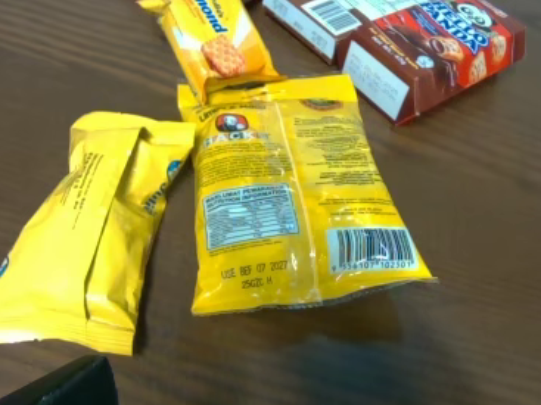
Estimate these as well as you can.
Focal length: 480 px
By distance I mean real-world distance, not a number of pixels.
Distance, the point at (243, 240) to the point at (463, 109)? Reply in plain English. Roughly 22.1 cm.
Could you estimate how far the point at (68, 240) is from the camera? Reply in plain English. It's 21.2 cm away.
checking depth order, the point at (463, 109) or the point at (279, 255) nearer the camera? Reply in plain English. Closer: the point at (279, 255)
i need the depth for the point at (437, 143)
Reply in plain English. I'd estimate 31.9 cm.
